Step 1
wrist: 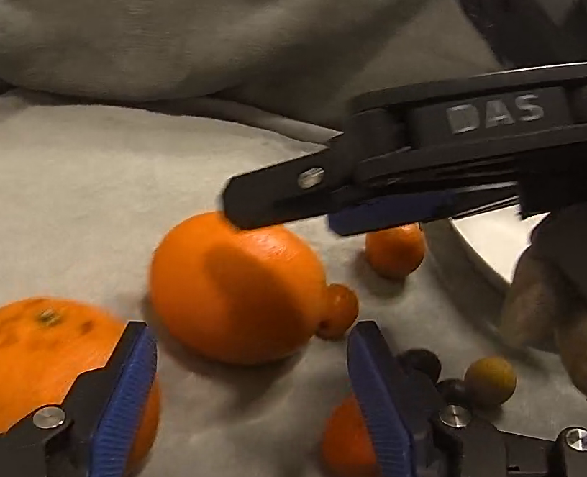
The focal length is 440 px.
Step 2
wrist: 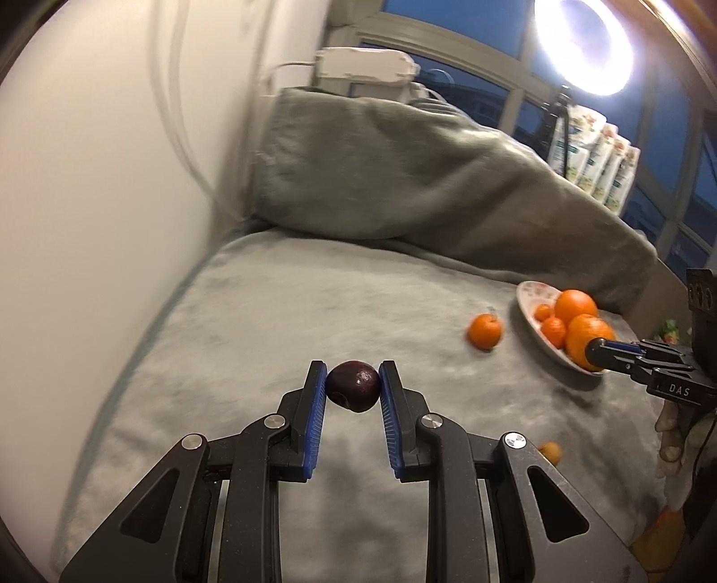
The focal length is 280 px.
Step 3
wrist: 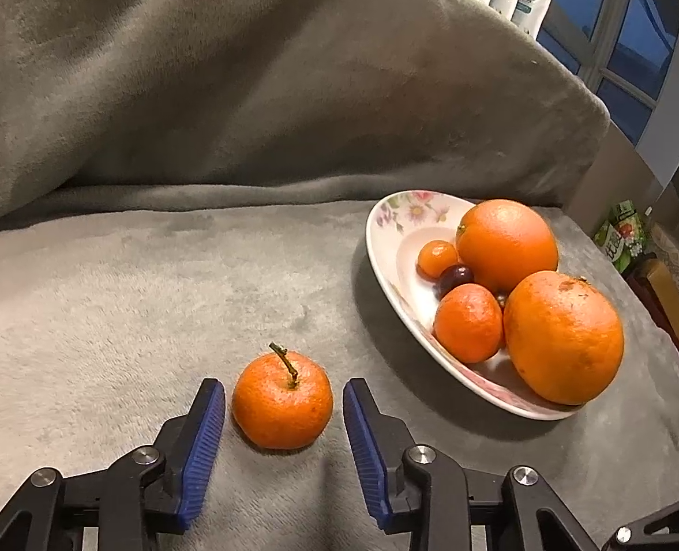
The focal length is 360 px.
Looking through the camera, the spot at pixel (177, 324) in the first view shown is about 17cm away.
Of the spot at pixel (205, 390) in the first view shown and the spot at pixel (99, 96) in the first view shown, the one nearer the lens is the spot at pixel (205, 390) in the first view shown.
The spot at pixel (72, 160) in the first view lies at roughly 25cm from the camera.
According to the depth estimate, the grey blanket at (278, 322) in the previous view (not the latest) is 23cm from the camera.
